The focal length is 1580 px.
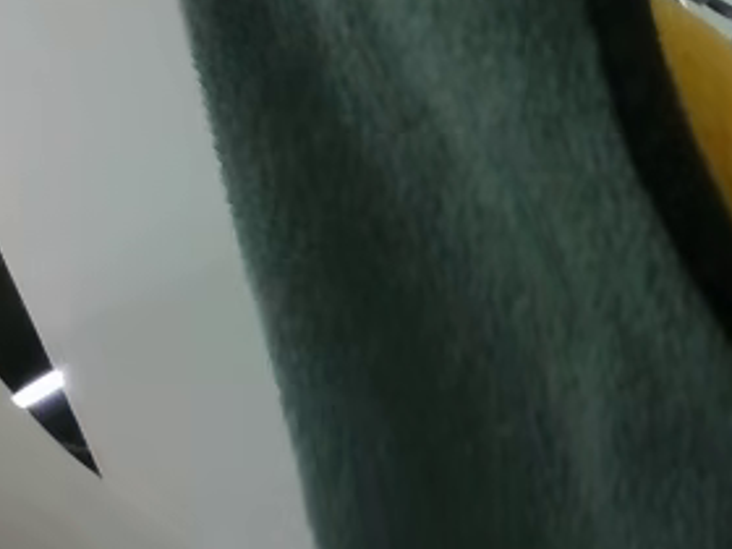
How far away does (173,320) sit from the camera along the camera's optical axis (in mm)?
843

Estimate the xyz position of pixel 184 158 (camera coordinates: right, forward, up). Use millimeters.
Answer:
(-96, 861, 62)

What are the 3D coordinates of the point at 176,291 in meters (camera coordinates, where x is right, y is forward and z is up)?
(-0.098, 0.846, -0.009)

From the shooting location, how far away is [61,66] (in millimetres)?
895

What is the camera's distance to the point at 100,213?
2.852 feet

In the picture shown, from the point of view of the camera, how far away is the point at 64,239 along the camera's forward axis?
0.872m

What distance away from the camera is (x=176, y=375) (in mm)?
837

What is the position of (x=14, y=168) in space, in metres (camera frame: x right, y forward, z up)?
(-0.189, 0.890, 0.058)

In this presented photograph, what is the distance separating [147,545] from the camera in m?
0.468

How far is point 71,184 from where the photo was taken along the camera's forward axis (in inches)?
34.55

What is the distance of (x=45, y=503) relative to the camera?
0.461 meters

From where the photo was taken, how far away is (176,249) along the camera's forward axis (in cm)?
85.2
